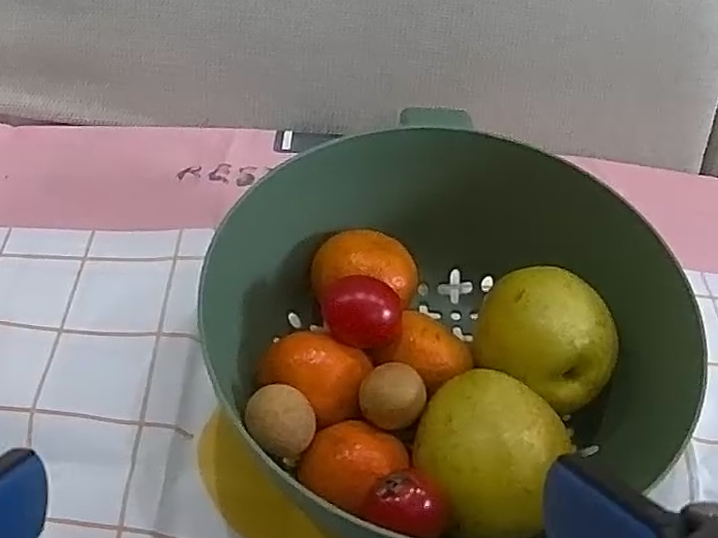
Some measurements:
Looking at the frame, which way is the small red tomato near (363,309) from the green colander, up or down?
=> Down.
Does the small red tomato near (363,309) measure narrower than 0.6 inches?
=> No.
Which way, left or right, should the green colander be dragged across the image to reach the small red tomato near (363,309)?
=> Left.
